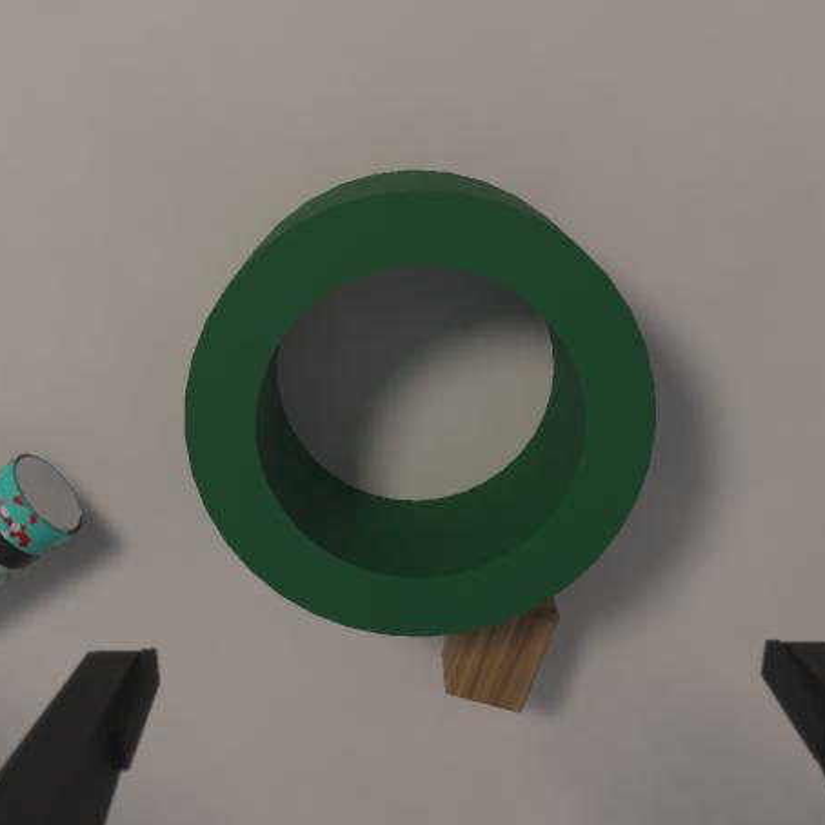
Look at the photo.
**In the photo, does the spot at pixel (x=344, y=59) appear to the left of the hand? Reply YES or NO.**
YES.

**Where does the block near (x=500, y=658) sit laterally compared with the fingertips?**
0.023 m right.

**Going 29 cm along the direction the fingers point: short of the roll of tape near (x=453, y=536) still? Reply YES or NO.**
NO.

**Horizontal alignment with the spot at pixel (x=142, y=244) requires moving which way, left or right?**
Left.

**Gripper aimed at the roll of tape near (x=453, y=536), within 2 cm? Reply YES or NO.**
NO.

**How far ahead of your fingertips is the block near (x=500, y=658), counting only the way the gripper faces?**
0.131 m.

